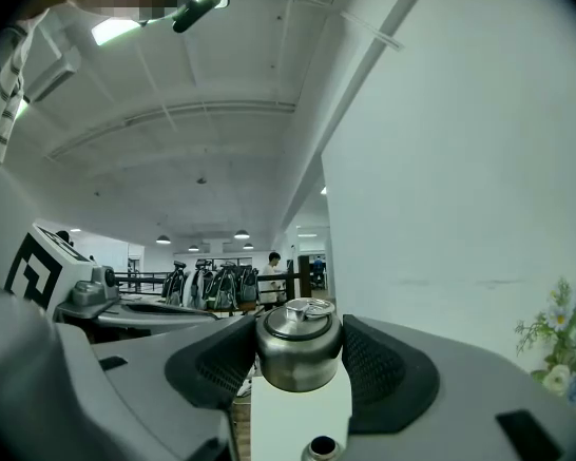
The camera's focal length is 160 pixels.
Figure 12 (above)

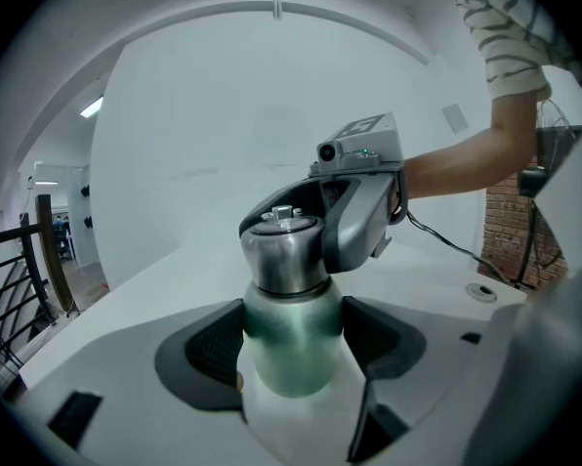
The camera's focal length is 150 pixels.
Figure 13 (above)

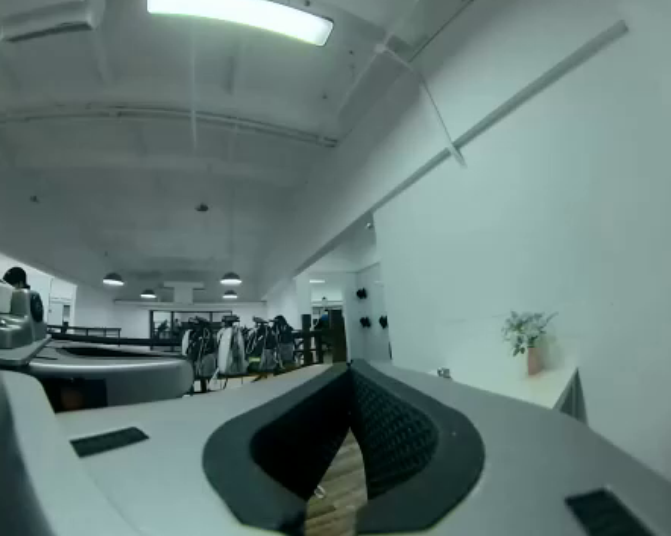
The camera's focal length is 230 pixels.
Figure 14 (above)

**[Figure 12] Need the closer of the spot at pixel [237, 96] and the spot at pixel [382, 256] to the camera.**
The spot at pixel [382, 256].

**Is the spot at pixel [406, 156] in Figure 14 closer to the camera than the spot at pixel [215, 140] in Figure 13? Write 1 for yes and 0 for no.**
0

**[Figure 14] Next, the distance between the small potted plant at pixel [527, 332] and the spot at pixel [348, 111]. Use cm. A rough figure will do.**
263 cm.

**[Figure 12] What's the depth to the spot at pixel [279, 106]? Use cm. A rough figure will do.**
207 cm.

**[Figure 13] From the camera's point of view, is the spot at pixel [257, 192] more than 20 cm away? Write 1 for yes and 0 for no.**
1

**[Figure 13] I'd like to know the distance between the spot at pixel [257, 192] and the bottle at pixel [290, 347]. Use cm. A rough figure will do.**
51 cm.

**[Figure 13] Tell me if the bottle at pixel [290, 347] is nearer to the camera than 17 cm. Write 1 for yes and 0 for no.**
1

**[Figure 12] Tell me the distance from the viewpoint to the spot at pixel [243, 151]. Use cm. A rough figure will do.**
320 cm.

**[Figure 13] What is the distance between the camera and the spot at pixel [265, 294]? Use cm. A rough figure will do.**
9 cm.

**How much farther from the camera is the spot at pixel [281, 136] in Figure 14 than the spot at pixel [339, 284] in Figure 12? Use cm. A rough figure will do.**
155 cm.

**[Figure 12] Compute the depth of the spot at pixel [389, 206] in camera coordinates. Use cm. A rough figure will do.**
62 cm.

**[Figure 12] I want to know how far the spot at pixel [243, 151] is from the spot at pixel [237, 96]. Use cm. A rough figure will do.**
137 cm.

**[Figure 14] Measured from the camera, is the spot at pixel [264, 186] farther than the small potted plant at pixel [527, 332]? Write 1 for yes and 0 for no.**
1

